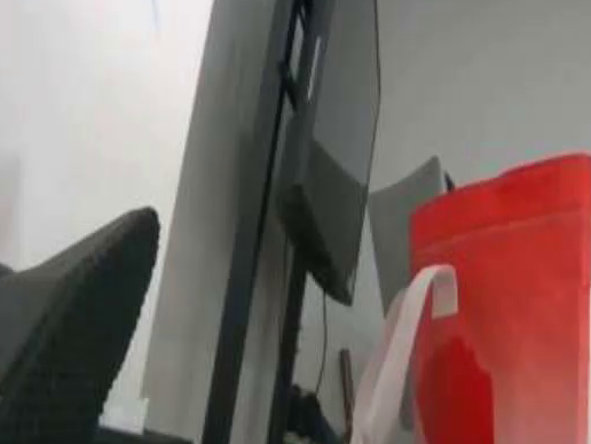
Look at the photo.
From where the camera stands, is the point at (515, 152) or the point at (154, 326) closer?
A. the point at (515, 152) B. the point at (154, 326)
B
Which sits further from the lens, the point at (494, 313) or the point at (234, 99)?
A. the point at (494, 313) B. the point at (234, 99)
B
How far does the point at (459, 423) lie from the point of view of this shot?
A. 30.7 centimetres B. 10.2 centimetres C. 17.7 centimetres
A
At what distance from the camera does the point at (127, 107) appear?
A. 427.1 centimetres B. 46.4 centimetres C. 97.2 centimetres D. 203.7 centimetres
C
